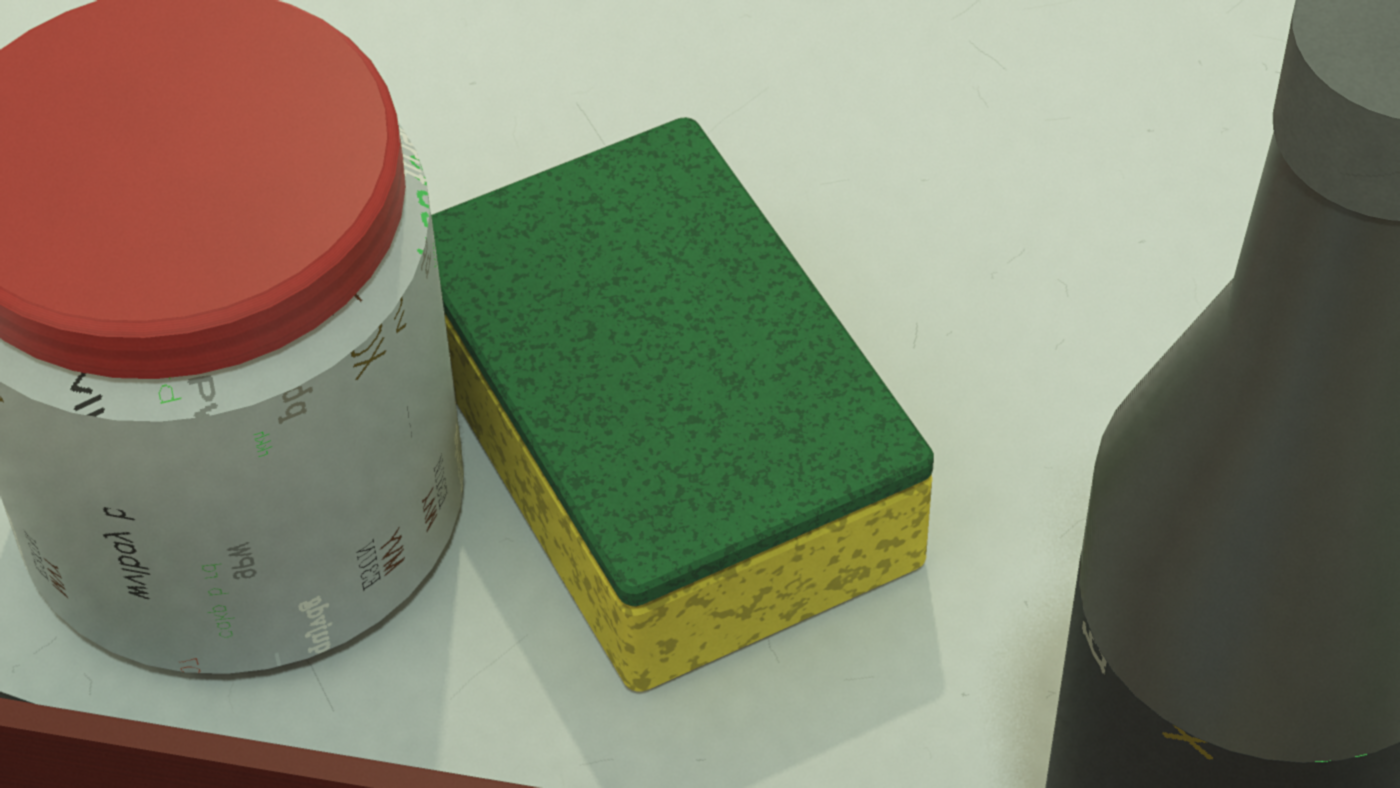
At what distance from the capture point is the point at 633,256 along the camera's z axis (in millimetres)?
584

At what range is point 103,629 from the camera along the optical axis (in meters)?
0.559

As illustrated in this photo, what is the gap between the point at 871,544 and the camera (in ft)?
1.848

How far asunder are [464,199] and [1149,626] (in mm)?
266

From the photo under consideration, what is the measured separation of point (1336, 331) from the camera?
0.369 metres

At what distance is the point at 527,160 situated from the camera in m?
0.649

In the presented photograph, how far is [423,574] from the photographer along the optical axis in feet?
1.881

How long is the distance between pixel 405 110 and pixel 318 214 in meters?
0.162

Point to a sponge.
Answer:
(675,403)

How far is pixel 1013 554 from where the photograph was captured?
0.583 meters

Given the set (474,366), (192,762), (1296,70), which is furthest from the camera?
(474,366)

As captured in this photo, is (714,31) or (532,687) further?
(714,31)

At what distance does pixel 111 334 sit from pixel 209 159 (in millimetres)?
39

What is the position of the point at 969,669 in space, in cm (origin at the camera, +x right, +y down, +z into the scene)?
(5.1, 5.3, 56.7)

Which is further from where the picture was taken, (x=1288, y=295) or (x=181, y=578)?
(x=181, y=578)

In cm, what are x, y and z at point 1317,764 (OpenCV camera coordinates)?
(8.8, 5.3, 42.1)

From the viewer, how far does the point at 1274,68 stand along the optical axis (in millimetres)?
663

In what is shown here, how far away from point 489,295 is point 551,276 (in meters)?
0.013
